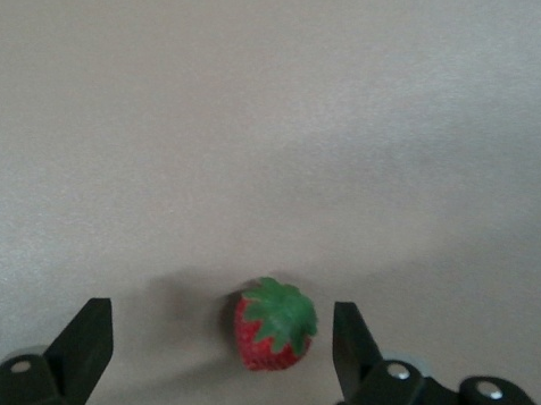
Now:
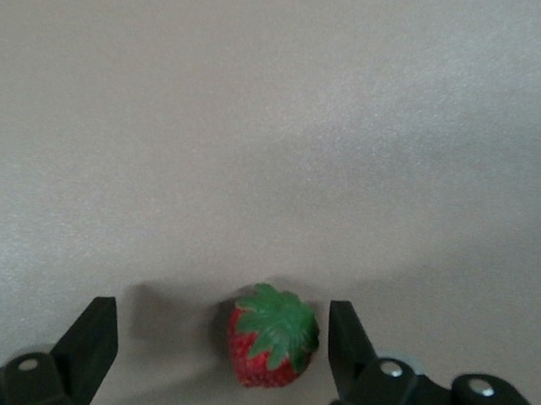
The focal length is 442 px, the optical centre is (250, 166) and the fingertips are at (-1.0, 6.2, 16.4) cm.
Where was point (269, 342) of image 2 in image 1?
[272, 329]
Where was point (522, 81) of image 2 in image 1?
[504, 93]
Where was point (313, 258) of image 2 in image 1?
[312, 254]
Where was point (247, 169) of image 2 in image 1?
[252, 173]
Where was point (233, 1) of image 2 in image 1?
[238, 17]
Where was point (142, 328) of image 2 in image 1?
[156, 318]
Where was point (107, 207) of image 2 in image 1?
[124, 207]
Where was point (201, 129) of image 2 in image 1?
[210, 136]
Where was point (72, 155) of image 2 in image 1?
[91, 160]
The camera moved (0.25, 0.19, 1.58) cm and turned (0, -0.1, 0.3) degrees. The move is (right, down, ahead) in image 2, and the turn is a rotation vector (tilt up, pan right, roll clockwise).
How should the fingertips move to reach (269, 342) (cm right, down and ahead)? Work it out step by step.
Same point in image 1: (272, 329)
Lens distortion: small
Corrected for the turn = (272, 329) rotated by (0, 0.1, -0.3) degrees = (274, 329)
Shift in y = 329 - 342 = -13 px
Pixels from centre = 329 - 166 = 163 px
Depth = (focal length * move down - pixels from centre * move ahead) / shift = (442 * 0.19 - 163 * 1.58) / (-13) = (83.98 - 257.54) / (-13) = -173.56 / (-13) = 13.4 cm
Right of the camera = (x - centre x) * depth / focal length = (269 - 250) * 13.4 / 442 = 0.6 cm
Down from the camera = (y - centre y) * depth / focal length = (342 - 166) * 13.4 / 442 = 5.3 cm
From the fingertips = (right, down, depth) - fingertips = (0.6, 5.3, 13.4) - (-1.0, 6.2, 16.4) = (1.6, -0.9, -3.0) cm
If I closed now, would that point be between the fingertips? maybe
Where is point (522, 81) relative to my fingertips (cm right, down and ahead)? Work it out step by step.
Same point in image 1: (504, 93)
Lens distortion: small
Corrected for the turn = (504, 93) rotated by (0, 0.1, -0.3) degrees = (505, 92)
Shift in x = 505 - 522 = -17 px
Pixels from centre = 505 - 250 = 255 px
Depth = (focal length * move right - pixels from centre * move ahead) / shift = (442 * 0.25 - 255 * 1.58) / (-17) = (110.5 - 402.9) / (-17) = -292.4 / (-17) = 17.2 cm
Right of the camera = (x - centre x) * depth / focal length = (522 - 250) * 17.2 / 442 = 10.6 cm
Down from the camera = (y - centre y) * depth / focal length = (81 - 166) * 17.2 / 442 = -3.3 cm
From the fingertips = (right, down, depth) - fingertips = (10.6, -3.3, 17.2) - (-1.0, 6.2, 16.4) = (11.6, -9.5, 0.8) cm
If I closed now, would that point be between the fingertips? no
